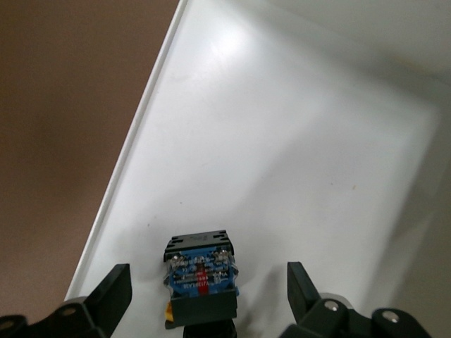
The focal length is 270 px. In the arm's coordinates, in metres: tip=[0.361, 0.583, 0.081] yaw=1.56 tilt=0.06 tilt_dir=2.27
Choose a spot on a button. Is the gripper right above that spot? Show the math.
Button: at (201, 278)
Going straight down, the gripper lands at: (209, 269)
Gap right in the image ≈ -0.003 m
Gap up in the image ≈ 0.009 m, ignoring height (the point only appears below the landing spot because of the viewpoint)
Image right, in the arm's axes = (cos(yaw), sin(yaw)) = (cos(1.56), sin(1.56)) = (0.011, 1.000)
Image up, in the arm's axes = (-sin(yaw), cos(yaw)) = (-1.000, 0.011)
Move = gap right * image right + gap up * image up = -0.003 * (0.011, 1.000) + 0.009 * (-1.000, 0.011) = (-0.009, -0.003) m
Target = tip + move = (0.361, 0.583) + (-0.009, -0.003) = (0.352, 0.580) m
Length of the move = sqrt((-0.009)^2 + (-0.003)^2) = 0.009 m
Lined up (within 0.02 m)? 0.009 < 0.02, so yes
